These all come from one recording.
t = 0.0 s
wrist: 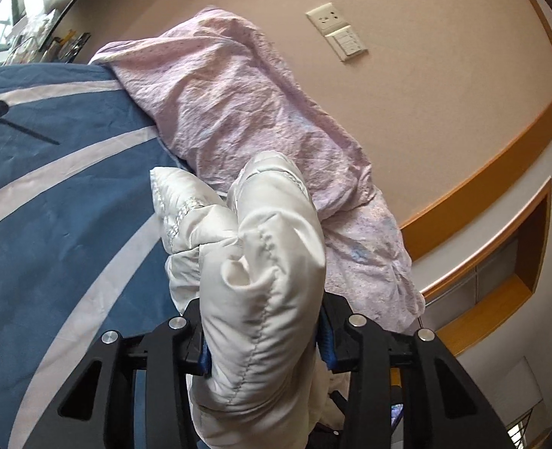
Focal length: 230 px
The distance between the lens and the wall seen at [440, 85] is 47 cm.
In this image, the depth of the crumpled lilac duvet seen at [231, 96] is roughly 38 cm.
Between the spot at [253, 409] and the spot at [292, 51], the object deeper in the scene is the spot at [292, 51].
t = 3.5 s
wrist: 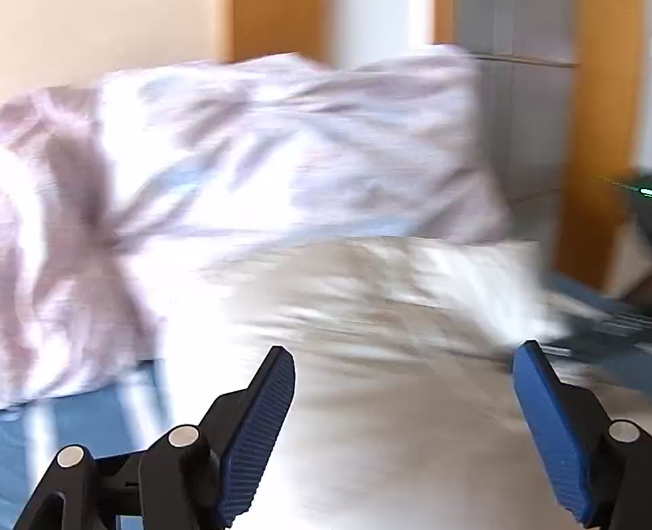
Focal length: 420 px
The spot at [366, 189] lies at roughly 52 cm from the camera.
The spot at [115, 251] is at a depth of 47 cm.
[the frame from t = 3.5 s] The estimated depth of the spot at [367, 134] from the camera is 52 cm.
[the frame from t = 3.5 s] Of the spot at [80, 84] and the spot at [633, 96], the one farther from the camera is the spot at [633, 96].
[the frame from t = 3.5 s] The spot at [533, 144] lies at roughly 131 cm from the camera.
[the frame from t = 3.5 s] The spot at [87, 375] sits 41 cm from the camera.
